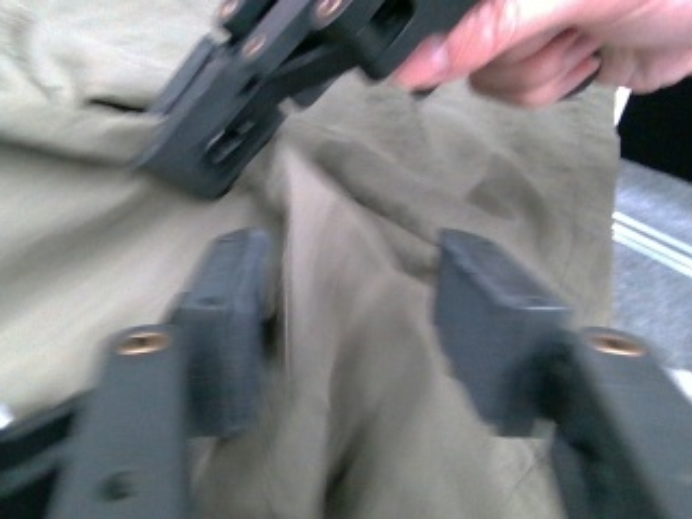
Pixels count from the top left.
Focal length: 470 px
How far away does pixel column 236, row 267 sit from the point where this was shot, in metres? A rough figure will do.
I'd estimate 0.09 m.

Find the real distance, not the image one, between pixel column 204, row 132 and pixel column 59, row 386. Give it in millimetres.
Around 84 mm.

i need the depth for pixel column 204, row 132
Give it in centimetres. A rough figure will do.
It's about 13 cm away.

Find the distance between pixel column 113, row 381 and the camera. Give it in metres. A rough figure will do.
Pixel column 113, row 381 sits about 0.06 m away.

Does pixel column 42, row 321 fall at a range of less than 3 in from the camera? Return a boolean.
false

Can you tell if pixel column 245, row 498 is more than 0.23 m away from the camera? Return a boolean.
false

